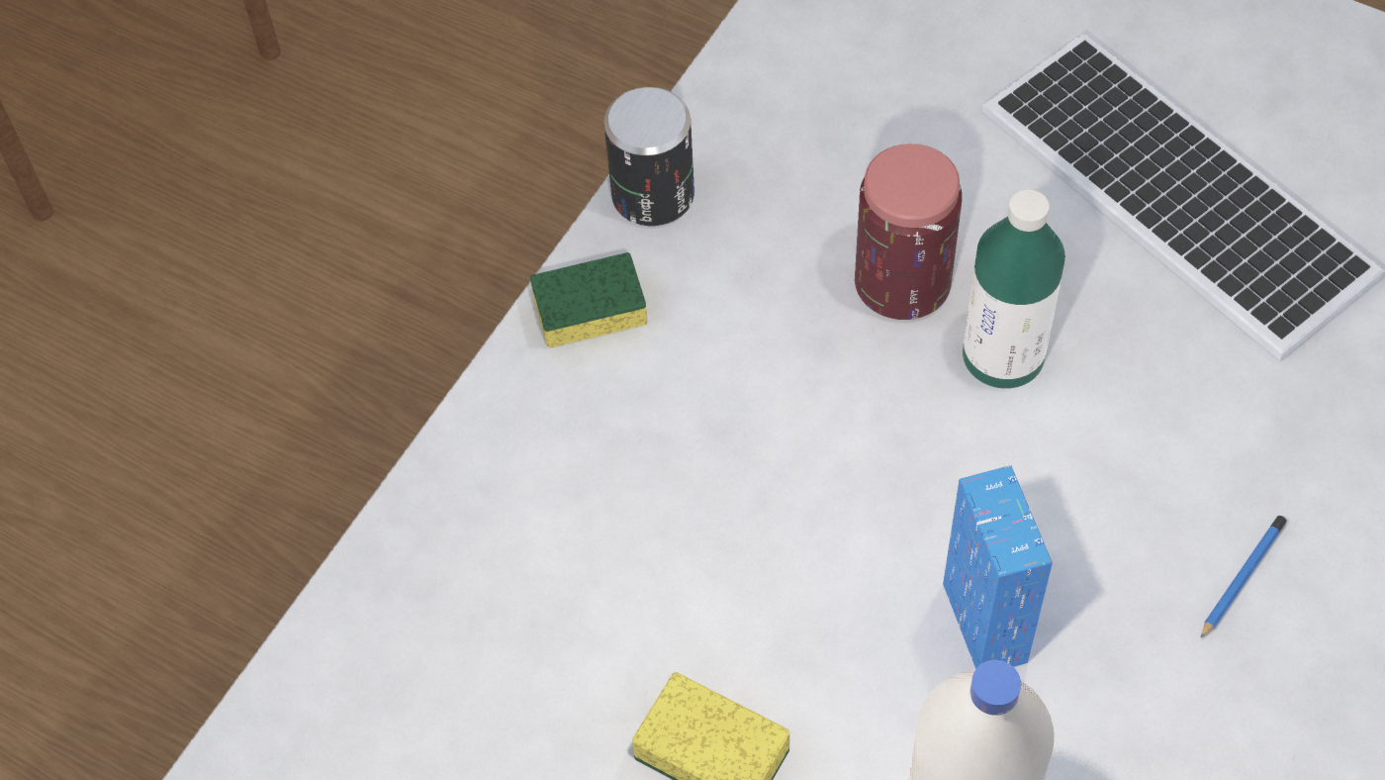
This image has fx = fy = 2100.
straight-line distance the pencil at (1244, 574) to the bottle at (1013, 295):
1 ft
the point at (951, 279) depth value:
6 ft
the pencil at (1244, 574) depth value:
5 ft
